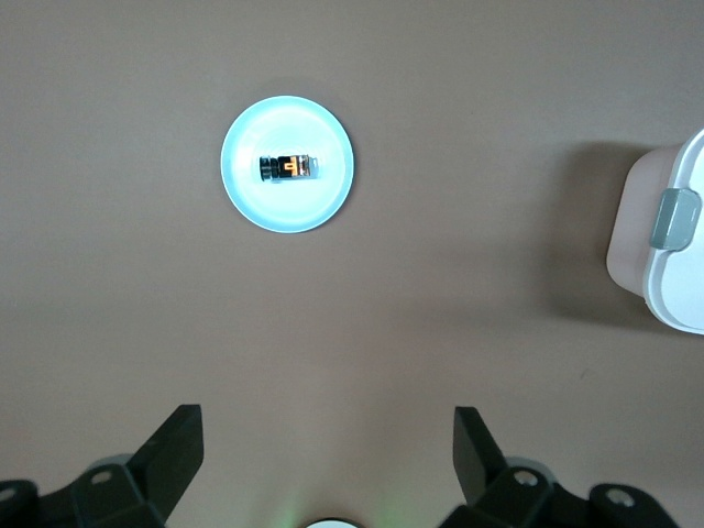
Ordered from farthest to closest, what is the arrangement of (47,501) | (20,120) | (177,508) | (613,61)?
(177,508) > (20,120) > (613,61) > (47,501)

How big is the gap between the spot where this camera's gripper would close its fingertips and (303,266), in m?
0.47

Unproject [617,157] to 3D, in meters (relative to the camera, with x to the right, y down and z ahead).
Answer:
(0.362, -0.153, 0.584)

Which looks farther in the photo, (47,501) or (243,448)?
(243,448)

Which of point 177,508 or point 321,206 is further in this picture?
point 177,508

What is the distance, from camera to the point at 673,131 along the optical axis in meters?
0.57

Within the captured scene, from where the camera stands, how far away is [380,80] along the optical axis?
577mm

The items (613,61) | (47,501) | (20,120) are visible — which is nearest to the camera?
(47,501)

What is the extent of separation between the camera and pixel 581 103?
0.57m

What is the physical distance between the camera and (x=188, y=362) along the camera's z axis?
25.97 inches

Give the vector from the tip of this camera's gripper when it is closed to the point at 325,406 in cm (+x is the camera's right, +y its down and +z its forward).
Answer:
(-3.7, 15.3, 50.0)

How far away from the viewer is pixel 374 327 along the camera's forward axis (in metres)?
0.64

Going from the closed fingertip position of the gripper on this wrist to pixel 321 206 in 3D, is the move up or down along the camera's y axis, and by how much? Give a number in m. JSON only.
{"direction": "up", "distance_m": 0.151}

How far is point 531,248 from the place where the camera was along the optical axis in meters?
0.61

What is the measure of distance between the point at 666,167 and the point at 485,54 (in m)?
0.26

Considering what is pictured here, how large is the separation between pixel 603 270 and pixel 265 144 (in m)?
0.51

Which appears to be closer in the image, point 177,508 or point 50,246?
point 50,246

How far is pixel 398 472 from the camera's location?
2.235 feet

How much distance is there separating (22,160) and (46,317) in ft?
0.78

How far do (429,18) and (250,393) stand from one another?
0.60 m

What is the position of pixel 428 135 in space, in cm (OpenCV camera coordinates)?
(10.1, -18.3, 58.7)

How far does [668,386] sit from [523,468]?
0.69m

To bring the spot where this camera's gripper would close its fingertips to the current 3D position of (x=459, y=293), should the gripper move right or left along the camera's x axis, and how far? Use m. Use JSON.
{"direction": "right", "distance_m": 0.163}

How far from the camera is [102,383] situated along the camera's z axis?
671mm

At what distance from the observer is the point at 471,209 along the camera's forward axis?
603 millimetres

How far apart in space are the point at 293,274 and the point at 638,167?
0.49 metres

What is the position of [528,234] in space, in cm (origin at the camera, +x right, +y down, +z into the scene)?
(24.7, -4.8, 60.7)
